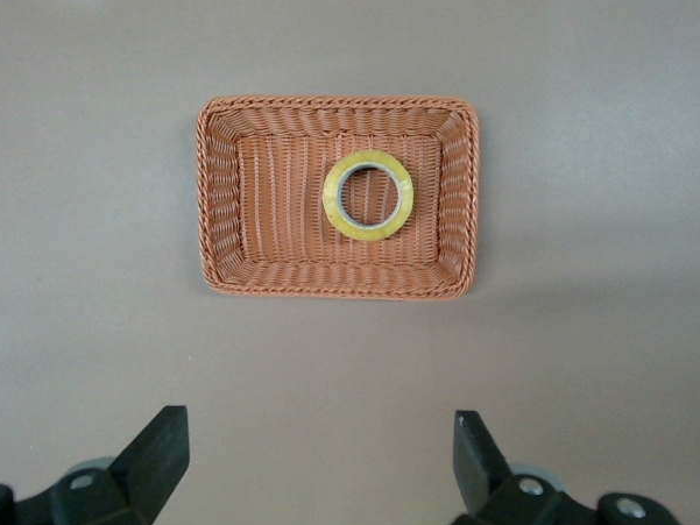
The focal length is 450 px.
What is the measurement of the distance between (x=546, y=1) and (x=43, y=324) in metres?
0.825

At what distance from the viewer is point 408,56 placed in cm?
58.8

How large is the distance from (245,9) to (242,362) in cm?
48.2

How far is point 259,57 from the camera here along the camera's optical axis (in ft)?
1.960

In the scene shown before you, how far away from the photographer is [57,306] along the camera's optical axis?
656 mm

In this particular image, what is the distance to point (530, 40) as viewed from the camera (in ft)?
1.898

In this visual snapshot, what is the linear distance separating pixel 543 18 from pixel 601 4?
7.3 centimetres

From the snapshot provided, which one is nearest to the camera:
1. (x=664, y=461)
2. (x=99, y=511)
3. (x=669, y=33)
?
(x=99, y=511)

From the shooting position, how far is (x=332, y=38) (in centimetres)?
59.0

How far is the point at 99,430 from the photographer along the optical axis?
2.223 feet

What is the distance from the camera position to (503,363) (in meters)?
0.634

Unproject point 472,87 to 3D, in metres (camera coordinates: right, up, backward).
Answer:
(0.160, 0.229, -0.589)

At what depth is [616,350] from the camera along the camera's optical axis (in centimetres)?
62.4

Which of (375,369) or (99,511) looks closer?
(99,511)

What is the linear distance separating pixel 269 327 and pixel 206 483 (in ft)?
0.876

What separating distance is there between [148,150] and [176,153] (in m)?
0.040

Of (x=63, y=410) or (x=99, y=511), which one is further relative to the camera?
(x=63, y=410)

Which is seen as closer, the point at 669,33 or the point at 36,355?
the point at 669,33

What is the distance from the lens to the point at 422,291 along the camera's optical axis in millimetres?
567

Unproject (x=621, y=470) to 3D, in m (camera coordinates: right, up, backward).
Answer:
(0.392, -0.301, -0.644)

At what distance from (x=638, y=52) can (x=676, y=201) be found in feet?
0.655

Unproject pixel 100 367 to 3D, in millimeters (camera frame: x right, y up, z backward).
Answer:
(-370, -155, -664)

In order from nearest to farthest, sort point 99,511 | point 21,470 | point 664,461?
1. point 99,511
2. point 664,461
3. point 21,470
